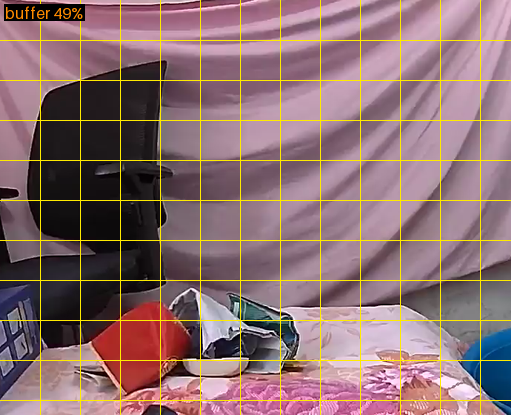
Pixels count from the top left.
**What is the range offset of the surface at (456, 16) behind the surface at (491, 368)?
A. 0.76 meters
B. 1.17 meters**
A

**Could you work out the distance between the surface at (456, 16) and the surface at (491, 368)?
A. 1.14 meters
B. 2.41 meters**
A

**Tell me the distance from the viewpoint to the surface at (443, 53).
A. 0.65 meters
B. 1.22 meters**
B

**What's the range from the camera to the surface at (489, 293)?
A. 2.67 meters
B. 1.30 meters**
B

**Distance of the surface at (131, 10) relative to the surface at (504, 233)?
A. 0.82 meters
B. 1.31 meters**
B

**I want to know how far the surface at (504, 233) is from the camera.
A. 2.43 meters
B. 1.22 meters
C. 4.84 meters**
B

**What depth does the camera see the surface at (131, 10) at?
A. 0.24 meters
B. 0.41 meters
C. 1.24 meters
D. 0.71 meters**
C

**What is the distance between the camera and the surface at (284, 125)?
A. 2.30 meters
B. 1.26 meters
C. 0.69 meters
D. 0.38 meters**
B

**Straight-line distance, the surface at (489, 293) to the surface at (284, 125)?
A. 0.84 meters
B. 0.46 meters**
A

